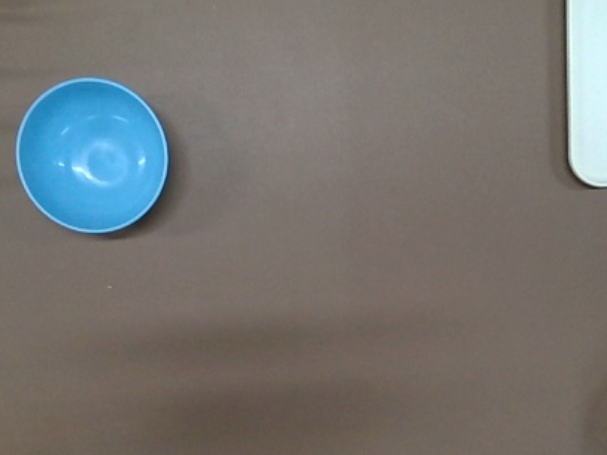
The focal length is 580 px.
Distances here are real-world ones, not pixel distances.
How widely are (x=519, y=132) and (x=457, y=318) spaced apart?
0.19m

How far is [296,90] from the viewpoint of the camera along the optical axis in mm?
570

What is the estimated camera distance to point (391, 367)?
0.59 m

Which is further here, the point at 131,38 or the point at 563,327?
the point at 563,327

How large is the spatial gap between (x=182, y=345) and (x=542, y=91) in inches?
16.97

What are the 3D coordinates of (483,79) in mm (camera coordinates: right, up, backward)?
(172, 140, -581)

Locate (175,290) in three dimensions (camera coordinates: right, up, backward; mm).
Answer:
(-129, -63, -570)

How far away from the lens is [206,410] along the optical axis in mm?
577

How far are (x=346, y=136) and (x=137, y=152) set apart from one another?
0.20 meters

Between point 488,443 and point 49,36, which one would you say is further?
point 488,443

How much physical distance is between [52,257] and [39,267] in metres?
0.02

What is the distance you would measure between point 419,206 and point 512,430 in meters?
0.26

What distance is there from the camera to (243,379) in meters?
0.58

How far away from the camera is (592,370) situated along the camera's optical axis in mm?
601

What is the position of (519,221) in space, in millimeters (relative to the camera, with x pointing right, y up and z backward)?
(213, 5, -589)

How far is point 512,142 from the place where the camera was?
1.920 feet

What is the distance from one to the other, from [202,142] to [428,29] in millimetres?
241

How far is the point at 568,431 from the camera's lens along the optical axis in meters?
0.60

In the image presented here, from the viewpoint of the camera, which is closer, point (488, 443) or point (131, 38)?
point (131, 38)

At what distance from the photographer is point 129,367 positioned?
57.0 centimetres

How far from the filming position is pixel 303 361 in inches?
22.90
